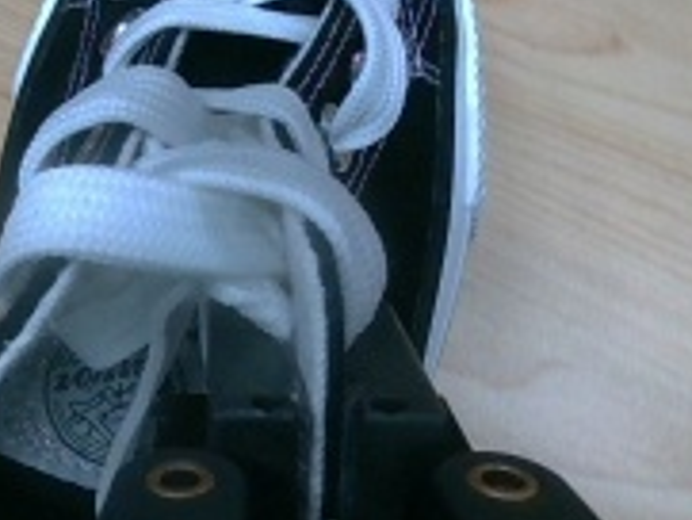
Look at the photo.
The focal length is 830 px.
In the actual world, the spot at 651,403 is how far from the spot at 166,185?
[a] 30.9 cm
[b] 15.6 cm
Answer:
[b]
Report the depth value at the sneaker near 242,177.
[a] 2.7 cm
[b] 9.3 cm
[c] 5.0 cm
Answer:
[b]
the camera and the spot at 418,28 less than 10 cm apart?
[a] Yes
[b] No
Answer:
[b]
